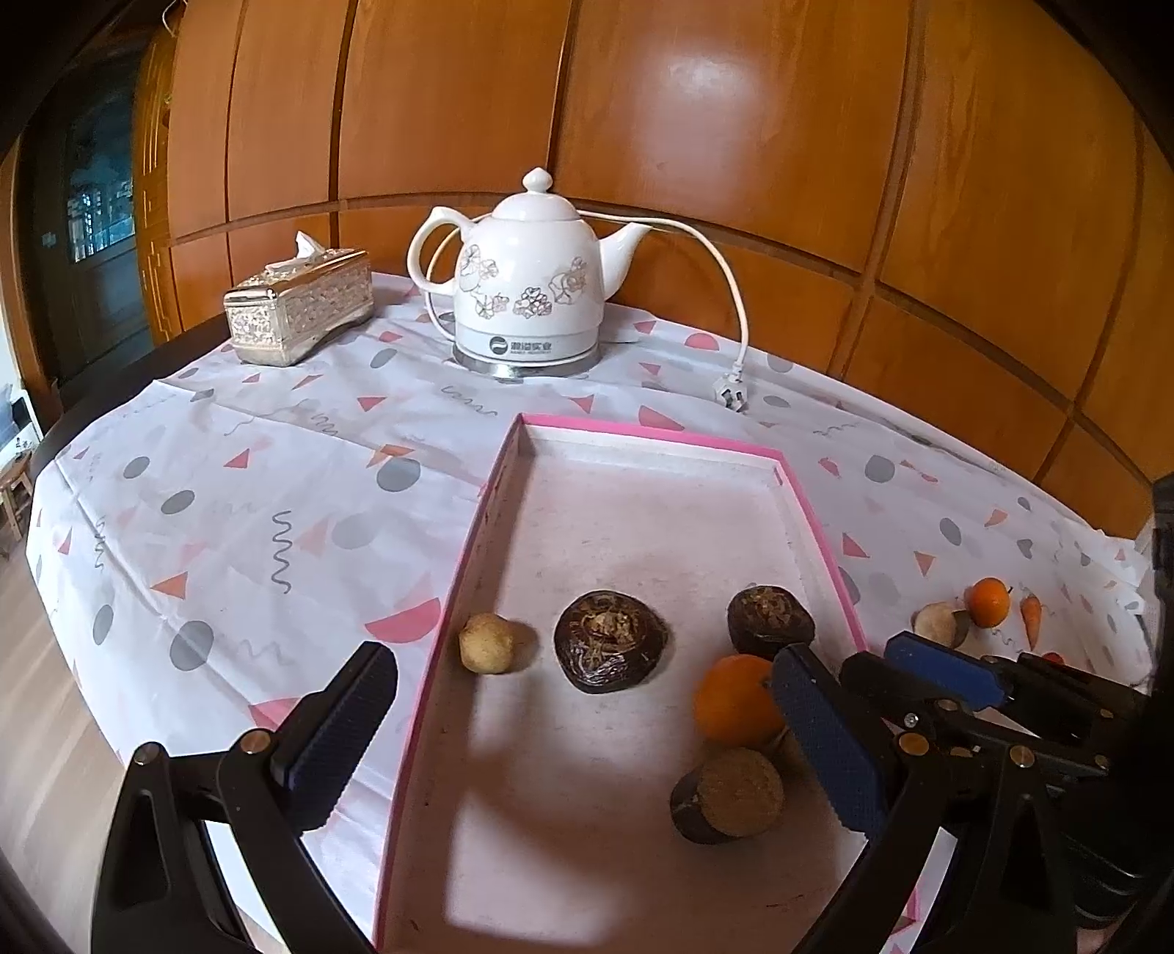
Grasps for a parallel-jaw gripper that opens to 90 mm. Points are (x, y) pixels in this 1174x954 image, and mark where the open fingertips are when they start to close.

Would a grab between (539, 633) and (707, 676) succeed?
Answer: No

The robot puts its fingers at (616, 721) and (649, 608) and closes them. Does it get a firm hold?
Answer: Yes

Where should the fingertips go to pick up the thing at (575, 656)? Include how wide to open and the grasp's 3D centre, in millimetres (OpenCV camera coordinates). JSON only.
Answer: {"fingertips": [[582, 579], [632, 731]], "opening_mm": 80, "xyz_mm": [10, 59, 188]}

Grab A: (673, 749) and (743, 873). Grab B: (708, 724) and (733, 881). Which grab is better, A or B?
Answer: A

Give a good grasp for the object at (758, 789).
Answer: [[646, 831], [783, 776]]

